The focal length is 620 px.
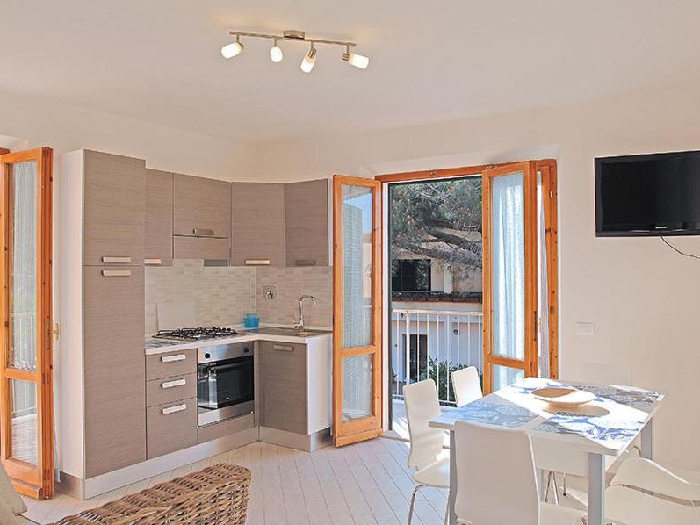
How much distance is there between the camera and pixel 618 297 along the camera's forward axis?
4.28 m

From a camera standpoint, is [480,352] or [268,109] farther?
[480,352]

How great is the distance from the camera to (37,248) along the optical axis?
412 centimetres

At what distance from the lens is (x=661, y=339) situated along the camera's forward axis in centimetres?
413

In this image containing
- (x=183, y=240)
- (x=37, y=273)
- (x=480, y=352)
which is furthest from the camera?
(x=480, y=352)

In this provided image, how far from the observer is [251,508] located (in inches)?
155

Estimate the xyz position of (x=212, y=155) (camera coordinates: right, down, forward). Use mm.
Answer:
(-1269, -989, 5774)

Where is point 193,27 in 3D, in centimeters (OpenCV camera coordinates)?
(-77, -117, 309)

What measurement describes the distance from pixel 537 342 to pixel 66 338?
10.8ft

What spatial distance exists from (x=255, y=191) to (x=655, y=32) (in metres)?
3.49

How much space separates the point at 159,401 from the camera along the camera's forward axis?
14.9 ft

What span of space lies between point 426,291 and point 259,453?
123 inches

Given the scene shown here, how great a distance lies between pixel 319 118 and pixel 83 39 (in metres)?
2.09

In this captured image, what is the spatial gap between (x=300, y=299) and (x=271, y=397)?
3.04 ft

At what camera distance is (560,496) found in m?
3.99

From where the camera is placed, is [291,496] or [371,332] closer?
[291,496]

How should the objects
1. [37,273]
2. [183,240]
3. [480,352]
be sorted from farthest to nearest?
[480,352] > [183,240] > [37,273]

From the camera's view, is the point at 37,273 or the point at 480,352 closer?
the point at 37,273

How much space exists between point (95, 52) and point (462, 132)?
9.07 ft

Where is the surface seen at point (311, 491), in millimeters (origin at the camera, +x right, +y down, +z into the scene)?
(-261, 1552, 4213)

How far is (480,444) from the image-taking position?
247 cm

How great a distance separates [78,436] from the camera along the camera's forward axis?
4.09 metres

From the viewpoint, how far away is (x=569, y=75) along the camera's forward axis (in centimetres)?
381
